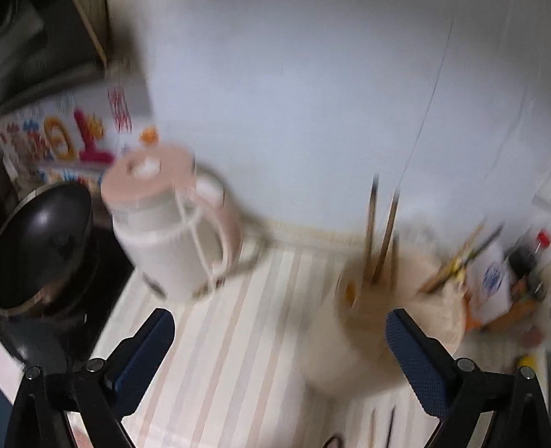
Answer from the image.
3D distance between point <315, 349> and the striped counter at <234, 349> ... 5.8 inches
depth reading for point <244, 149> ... 14.5 inches
